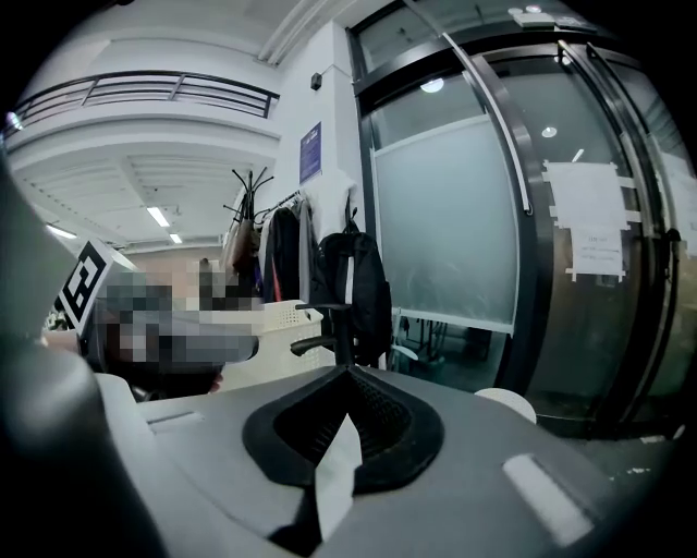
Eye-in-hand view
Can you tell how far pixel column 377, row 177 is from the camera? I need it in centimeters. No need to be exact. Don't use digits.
One hundred thirteen centimetres
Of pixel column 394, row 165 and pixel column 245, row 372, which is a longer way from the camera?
Pixel column 394, row 165
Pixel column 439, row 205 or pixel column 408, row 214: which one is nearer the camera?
Pixel column 439, row 205
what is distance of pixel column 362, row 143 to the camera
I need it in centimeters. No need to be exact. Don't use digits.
One hundred six centimetres
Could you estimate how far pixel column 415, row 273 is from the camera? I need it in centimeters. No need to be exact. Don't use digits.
One hundred four centimetres
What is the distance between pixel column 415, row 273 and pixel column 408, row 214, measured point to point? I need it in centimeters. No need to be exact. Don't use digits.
Forty centimetres
